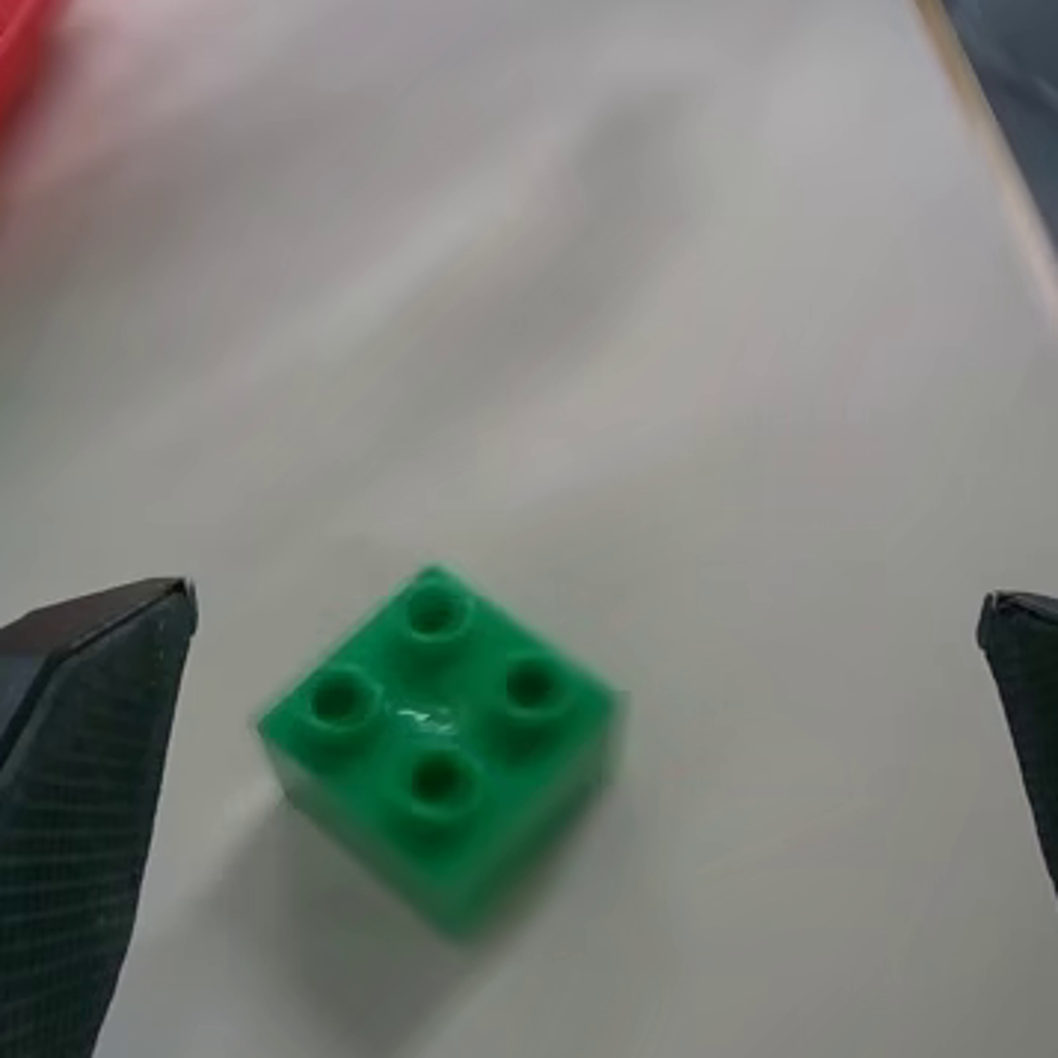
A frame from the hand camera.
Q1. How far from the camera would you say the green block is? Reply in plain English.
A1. The depth is 5.5 inches.

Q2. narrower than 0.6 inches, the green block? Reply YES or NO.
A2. NO

